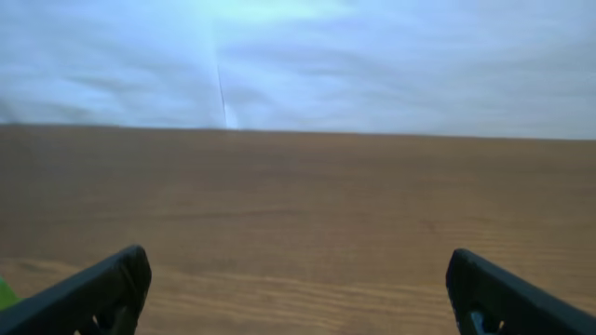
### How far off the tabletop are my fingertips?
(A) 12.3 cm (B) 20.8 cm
B

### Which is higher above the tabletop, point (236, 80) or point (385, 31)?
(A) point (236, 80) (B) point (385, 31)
B

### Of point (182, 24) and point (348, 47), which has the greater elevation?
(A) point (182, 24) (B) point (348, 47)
A

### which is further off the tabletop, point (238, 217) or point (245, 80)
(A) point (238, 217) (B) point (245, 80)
B

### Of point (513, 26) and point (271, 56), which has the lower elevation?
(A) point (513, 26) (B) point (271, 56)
B

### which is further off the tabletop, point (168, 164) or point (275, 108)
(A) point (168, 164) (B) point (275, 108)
B

